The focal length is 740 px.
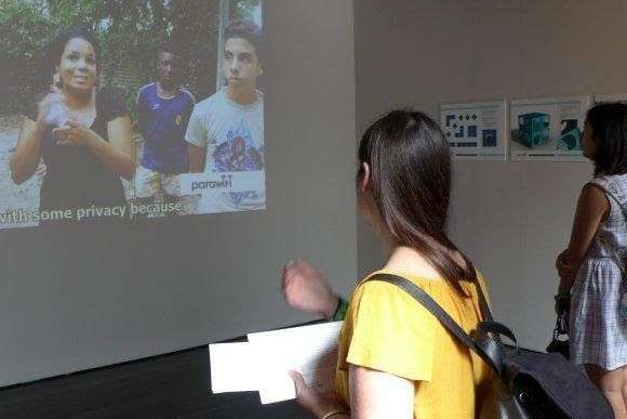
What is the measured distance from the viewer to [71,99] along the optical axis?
4.50 m

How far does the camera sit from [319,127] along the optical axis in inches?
228

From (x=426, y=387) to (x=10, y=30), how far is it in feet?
12.7

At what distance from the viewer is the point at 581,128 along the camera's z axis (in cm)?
446

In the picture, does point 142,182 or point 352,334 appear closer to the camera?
point 352,334

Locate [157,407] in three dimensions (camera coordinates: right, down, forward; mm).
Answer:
(-859, 1086, 4007)

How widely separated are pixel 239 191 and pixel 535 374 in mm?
4364

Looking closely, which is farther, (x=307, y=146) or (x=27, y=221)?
(x=307, y=146)

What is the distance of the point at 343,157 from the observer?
19.6ft

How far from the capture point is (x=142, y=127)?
15.8 feet

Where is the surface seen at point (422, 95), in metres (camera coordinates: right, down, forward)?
(0.79, -0.83, 5.44)

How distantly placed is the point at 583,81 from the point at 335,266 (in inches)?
95.0

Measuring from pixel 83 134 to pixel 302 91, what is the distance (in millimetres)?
1814

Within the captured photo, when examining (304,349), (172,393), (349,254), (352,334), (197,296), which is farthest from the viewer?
(349,254)

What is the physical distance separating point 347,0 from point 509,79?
1669 millimetres

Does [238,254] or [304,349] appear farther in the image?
[238,254]

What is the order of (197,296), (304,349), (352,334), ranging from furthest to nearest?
(197,296) → (304,349) → (352,334)

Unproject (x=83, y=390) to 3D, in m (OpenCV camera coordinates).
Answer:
(-1.36, 1.07, 4.30)

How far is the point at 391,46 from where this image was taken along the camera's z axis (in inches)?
221

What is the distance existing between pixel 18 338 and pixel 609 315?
330 centimetres

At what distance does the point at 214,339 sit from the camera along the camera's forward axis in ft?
17.4

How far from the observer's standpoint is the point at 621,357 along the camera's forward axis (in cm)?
273

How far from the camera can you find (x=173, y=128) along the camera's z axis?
4.96m
